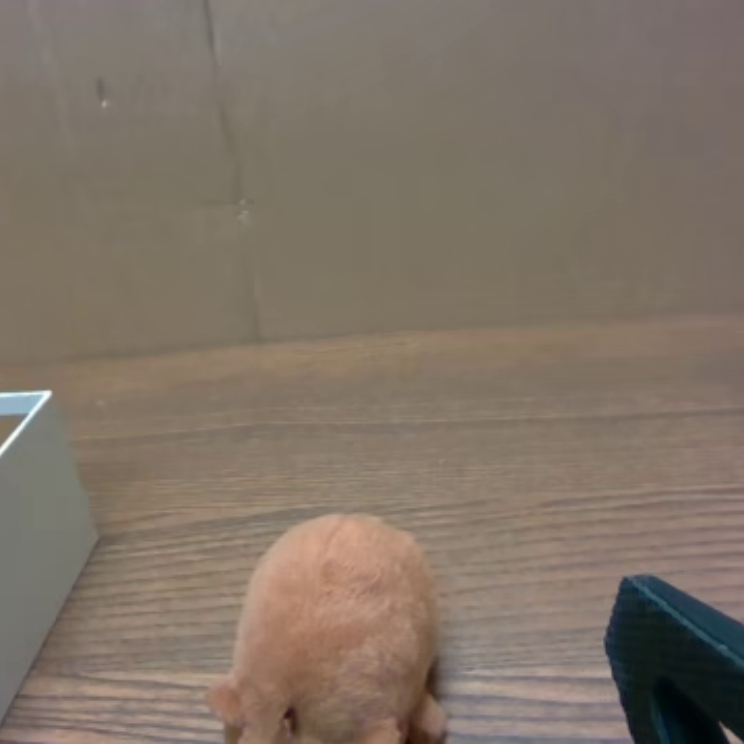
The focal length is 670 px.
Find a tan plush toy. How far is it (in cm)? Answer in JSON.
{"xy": [325, 685], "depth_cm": 21.6}
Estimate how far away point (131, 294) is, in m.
0.632
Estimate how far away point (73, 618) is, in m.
0.350
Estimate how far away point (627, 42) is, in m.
0.499
